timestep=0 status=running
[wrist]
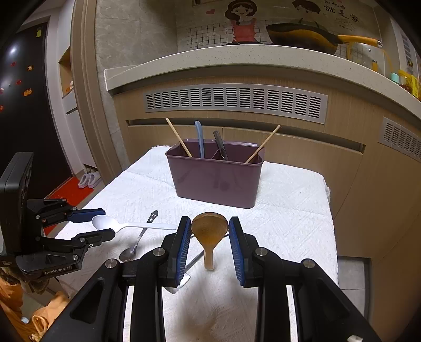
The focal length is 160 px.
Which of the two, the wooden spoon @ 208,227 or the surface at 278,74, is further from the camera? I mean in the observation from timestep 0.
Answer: the surface at 278,74
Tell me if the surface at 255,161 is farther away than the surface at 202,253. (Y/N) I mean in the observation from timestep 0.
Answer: Y
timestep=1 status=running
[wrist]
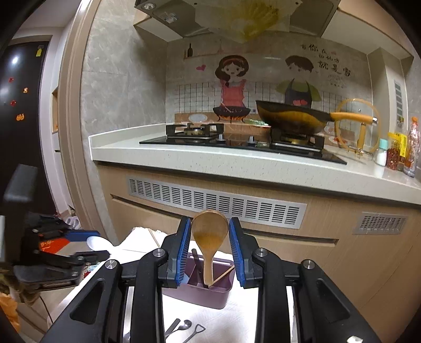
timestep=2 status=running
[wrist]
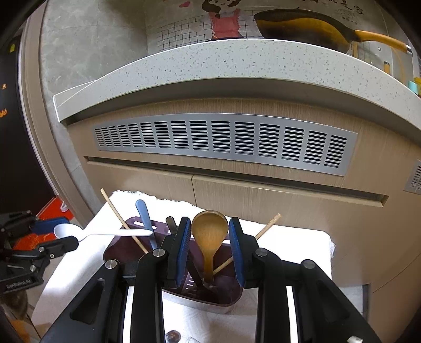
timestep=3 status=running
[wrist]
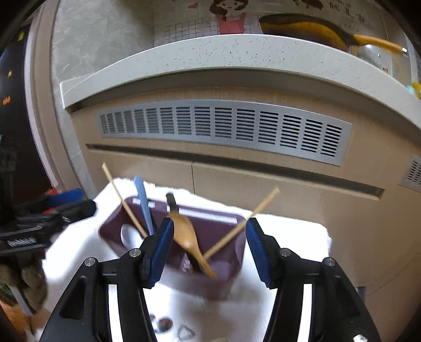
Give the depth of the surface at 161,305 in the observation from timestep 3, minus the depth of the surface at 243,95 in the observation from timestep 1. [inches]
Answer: -25.2 inches
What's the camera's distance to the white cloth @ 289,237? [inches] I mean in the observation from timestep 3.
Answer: about 10.8 inches
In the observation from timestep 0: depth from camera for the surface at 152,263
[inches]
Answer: about 2.7 inches
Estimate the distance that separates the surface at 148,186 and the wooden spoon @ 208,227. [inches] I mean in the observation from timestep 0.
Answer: about 12.6 inches
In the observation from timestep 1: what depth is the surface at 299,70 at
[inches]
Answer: about 25.6 inches
